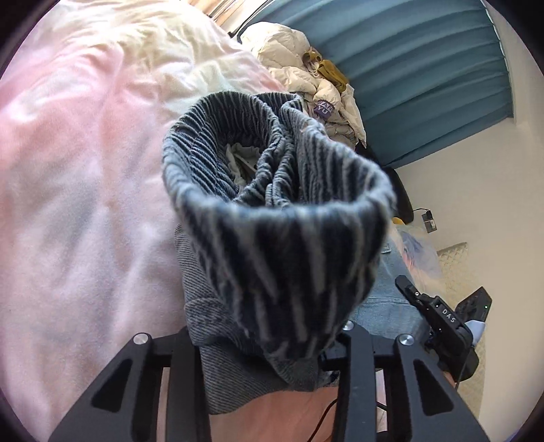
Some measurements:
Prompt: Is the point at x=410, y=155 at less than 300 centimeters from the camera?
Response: Yes

